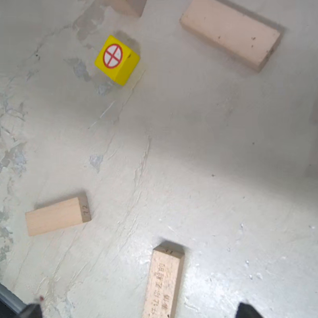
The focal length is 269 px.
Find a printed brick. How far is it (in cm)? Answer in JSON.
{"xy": [162, 295], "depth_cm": 22.3}
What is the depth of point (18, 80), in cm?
32.2
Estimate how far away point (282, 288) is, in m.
0.20
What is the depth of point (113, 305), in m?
0.26
